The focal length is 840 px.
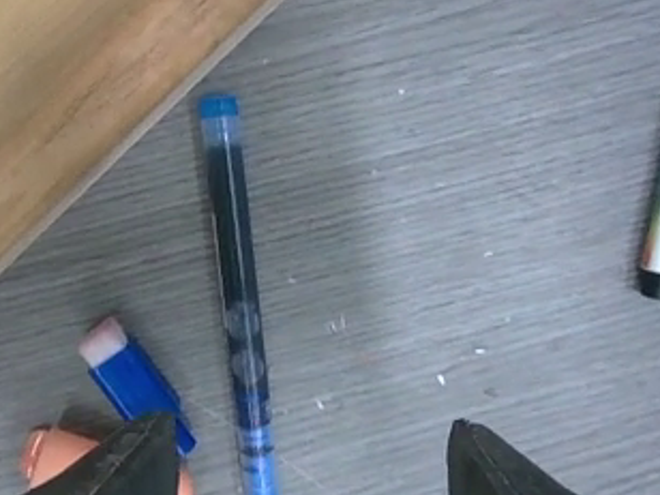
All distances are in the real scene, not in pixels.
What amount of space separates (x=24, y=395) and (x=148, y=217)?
0.058 meters

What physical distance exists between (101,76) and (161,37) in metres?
0.013

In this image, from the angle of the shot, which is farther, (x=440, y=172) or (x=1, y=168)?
(x=440, y=172)

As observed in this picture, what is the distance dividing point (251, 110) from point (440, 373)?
88 mm

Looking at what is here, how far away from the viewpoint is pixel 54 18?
0.202m

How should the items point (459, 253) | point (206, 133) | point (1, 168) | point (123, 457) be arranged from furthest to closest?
point (459, 253)
point (206, 133)
point (1, 168)
point (123, 457)

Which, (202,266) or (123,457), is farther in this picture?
(202,266)

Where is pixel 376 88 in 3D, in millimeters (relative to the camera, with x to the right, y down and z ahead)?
(12, -40, 220)

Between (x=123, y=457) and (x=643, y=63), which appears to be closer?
(x=123, y=457)

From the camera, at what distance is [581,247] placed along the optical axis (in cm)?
23.4

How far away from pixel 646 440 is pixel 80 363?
0.538ft

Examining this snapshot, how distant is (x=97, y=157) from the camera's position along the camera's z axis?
6.41 inches

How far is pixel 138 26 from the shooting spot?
0.523 feet

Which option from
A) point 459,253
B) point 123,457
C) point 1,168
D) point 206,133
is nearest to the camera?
point 123,457

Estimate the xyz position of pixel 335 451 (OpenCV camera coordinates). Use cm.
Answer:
(0.1, 5.7, 23.2)

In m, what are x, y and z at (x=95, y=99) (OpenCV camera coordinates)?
(-0.044, -0.027, 0.160)

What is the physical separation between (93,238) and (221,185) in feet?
0.119

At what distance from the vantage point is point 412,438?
9.25 inches

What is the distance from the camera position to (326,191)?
0.222 m

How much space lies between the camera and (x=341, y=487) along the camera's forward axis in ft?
0.769

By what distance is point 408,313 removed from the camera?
230 mm

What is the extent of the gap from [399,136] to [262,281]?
5.2 centimetres

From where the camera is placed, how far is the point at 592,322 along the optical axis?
0.237 m
